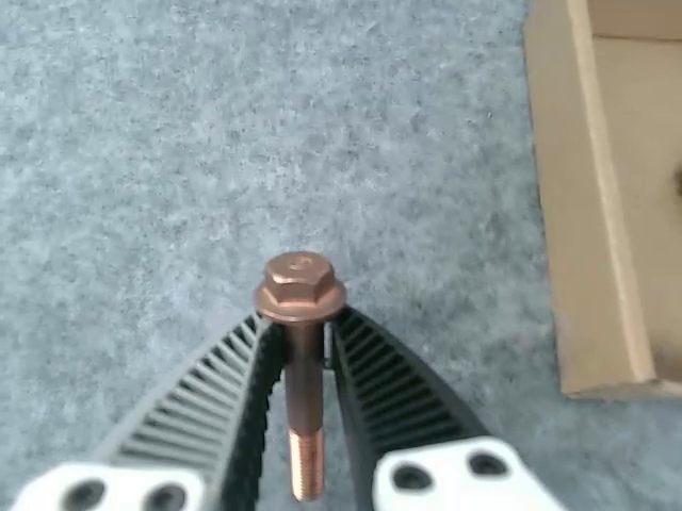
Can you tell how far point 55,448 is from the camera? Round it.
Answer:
approx. 0.14 m
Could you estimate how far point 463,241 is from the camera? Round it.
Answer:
approx. 0.17 m
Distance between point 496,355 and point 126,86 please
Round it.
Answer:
approx. 0.17 m
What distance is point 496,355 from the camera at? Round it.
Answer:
approx. 0.15 m
